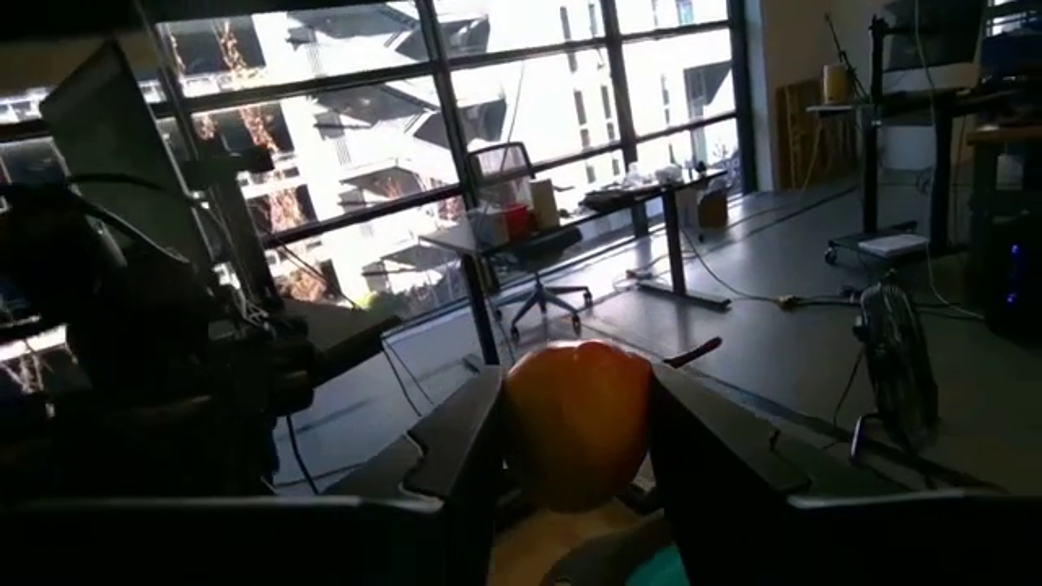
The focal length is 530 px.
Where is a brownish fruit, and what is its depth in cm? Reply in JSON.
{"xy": [580, 381], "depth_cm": 8.9}
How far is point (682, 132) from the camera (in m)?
4.784
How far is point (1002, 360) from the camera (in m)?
2.086
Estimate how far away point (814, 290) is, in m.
2.988
